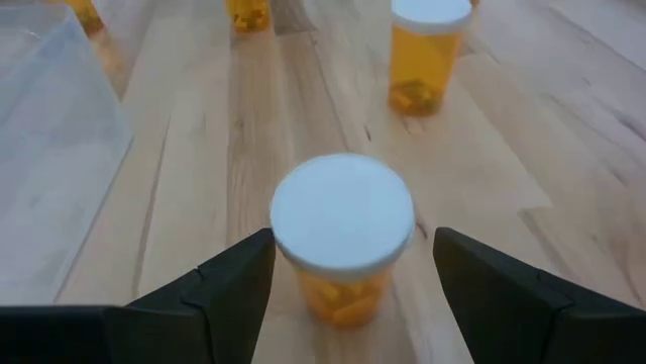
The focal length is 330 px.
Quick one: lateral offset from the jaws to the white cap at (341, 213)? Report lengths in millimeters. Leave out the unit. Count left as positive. 5
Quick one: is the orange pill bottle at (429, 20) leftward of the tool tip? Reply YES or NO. NO.
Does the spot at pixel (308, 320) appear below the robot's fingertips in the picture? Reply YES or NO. YES.
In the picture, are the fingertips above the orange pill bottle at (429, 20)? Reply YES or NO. NO.
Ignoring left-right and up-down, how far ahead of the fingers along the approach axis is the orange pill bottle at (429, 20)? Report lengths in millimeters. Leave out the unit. 99
